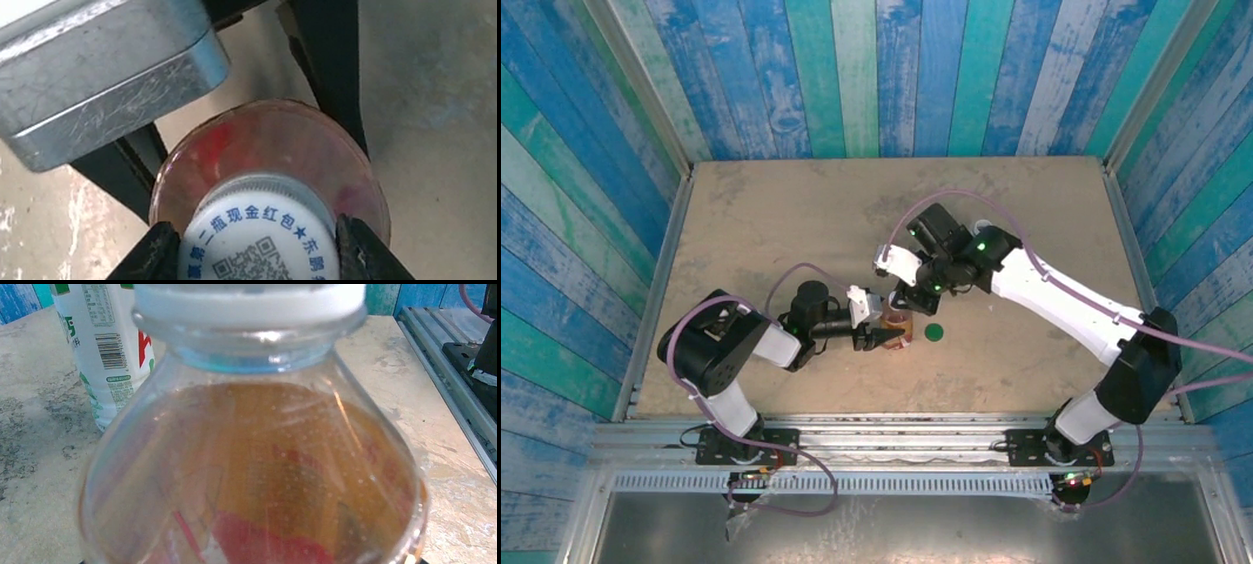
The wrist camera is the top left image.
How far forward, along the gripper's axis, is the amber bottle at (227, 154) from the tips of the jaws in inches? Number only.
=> 1.5
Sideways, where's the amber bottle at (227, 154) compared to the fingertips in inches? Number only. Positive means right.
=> -0.3
